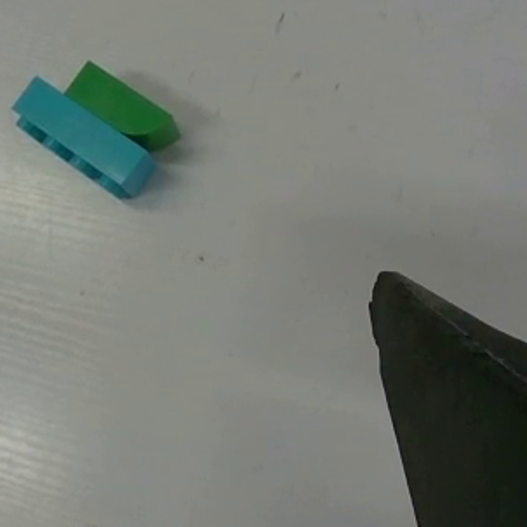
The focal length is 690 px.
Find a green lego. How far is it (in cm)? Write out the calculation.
Location: (101, 93)
Opposite edges: (77, 76), (173, 142)
Size in the image = √((173 − 77)² + (142 − 76)²) = 116 px
True size ≈ 5.2 cm
Depth = focal length × true size ÷ size in the image = 690 × 5.2 ÷ 116 = 30.9 cm
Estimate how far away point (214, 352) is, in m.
0.31
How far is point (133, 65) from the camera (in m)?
0.34
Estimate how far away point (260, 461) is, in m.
0.30
